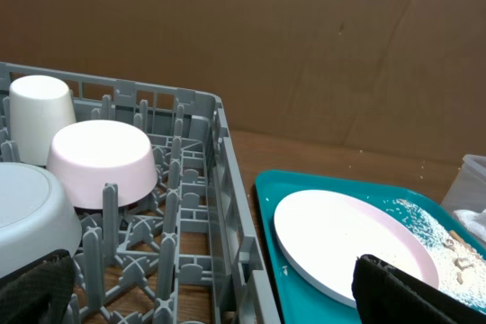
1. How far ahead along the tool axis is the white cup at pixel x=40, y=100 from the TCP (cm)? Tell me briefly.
Around 22.7 centimeters to go.
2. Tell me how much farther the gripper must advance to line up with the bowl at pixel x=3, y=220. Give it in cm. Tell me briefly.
Something like 8.7 centimeters.
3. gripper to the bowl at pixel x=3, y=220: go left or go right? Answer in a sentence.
For the bowl at pixel x=3, y=220, it's left.
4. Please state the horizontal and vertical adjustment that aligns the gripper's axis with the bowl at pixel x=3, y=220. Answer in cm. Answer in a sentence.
It's 14.2 centimeters to the left and 4.9 centimeters down.
